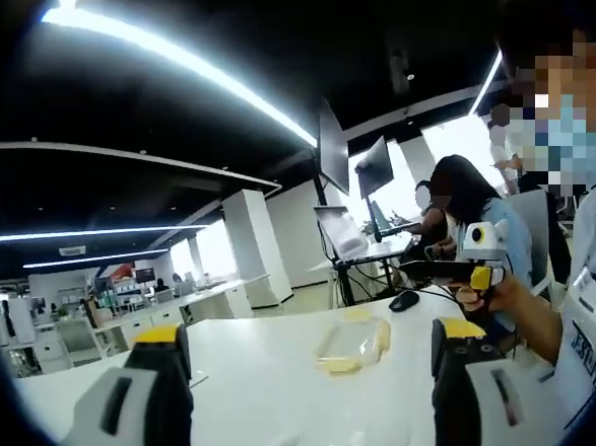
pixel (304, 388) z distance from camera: 29.6 cm
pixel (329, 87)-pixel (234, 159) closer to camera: pixel (329, 87)
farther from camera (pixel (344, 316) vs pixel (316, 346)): pixel (344, 316)
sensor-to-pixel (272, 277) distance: 433.4 cm
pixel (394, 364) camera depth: 28.3 cm
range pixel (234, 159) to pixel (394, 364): 386.1 cm
